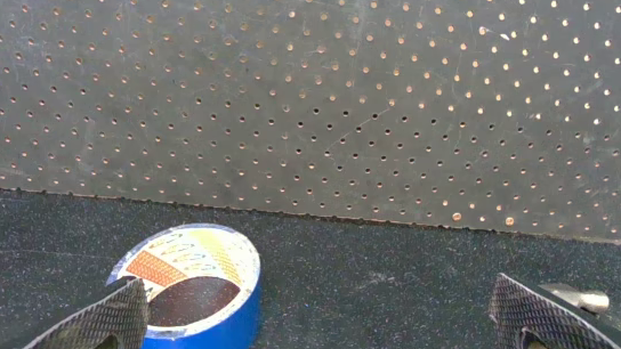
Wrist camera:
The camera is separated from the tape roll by 28.1 centimeters.
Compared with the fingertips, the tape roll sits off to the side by 9.5 centimeters left.
